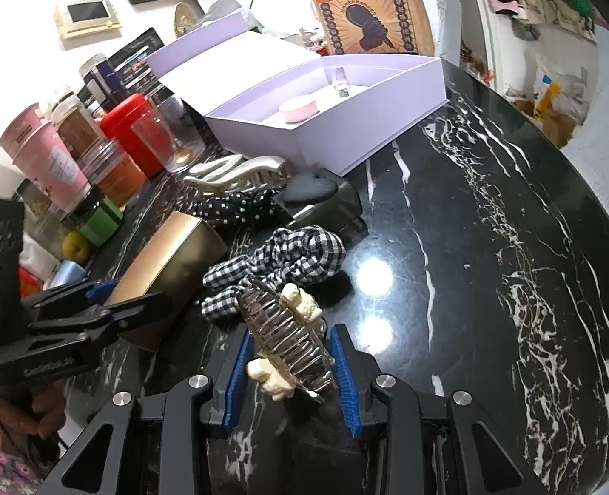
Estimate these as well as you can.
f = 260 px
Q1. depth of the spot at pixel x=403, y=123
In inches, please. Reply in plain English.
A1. From where the picture was taken, the spot at pixel x=403, y=123 is about 8.7 in away.

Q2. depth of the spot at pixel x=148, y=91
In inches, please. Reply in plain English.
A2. From where the picture was taken, the spot at pixel x=148, y=91 is about 15.3 in away.

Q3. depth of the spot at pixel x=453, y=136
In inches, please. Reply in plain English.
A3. From where the picture was taken, the spot at pixel x=453, y=136 is about 7.9 in away.

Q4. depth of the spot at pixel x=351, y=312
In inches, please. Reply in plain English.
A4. From where the picture was taken, the spot at pixel x=351, y=312 is about 5.3 in away.

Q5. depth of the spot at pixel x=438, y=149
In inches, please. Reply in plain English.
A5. From where the picture was taken, the spot at pixel x=438, y=149 is about 7.7 in away.

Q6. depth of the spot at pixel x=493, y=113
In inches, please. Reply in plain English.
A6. From where the picture was taken, the spot at pixel x=493, y=113 is about 8.3 in away.

